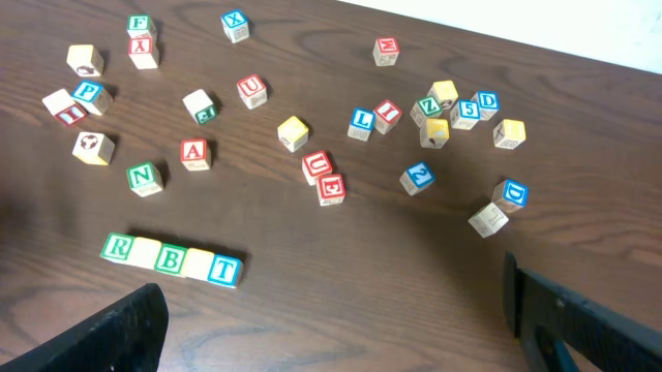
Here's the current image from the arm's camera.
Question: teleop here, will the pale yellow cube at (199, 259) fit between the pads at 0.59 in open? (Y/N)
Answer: N

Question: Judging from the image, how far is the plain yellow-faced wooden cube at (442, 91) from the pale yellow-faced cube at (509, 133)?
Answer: It's about 4 in.

